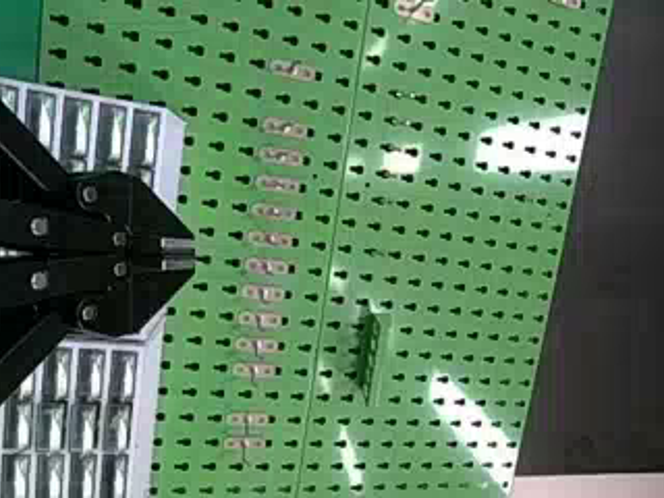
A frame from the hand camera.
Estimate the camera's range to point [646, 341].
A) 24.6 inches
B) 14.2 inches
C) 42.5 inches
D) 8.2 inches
C
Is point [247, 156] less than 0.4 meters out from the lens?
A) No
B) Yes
A
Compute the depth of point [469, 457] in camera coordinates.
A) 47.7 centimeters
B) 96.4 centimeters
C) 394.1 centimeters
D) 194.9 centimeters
B
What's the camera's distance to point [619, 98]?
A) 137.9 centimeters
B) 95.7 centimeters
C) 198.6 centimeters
B
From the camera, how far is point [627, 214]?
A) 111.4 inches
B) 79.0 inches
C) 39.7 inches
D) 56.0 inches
C
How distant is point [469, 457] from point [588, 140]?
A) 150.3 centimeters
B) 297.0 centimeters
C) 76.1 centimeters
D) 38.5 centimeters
C
